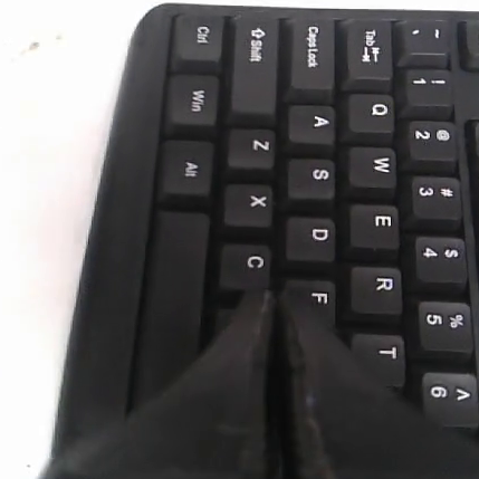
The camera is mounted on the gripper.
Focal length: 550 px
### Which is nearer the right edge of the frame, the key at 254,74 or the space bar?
the key

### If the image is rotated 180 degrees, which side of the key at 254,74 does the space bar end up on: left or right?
right

